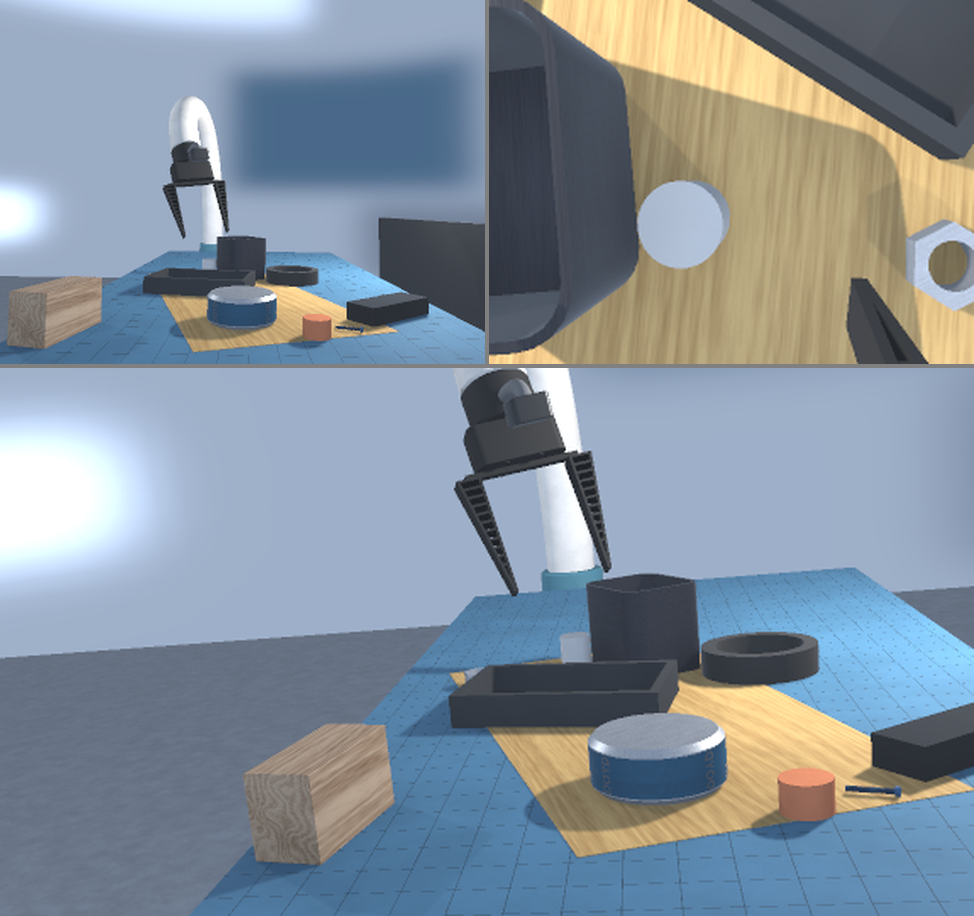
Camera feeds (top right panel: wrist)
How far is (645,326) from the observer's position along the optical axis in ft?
0.759

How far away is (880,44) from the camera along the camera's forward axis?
0.222m

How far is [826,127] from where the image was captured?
227mm

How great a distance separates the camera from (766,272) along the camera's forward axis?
0.228 metres

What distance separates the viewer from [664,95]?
0.755 feet

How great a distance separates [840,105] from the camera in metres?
0.226
